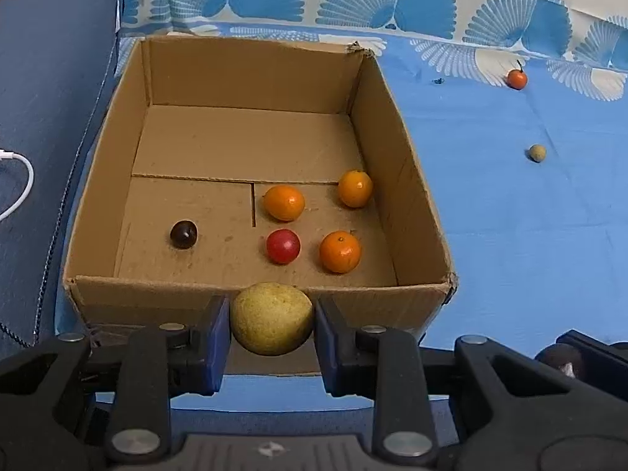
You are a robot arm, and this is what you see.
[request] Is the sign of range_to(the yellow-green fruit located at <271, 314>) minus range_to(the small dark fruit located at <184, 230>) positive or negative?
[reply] negative
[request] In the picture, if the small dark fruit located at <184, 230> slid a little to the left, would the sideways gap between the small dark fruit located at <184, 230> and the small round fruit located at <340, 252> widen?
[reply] yes
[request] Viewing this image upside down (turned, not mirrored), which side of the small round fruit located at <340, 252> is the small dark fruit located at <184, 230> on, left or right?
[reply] right
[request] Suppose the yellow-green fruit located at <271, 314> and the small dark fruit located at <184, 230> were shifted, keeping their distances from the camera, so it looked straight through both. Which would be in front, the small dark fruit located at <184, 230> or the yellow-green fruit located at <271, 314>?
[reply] the yellow-green fruit
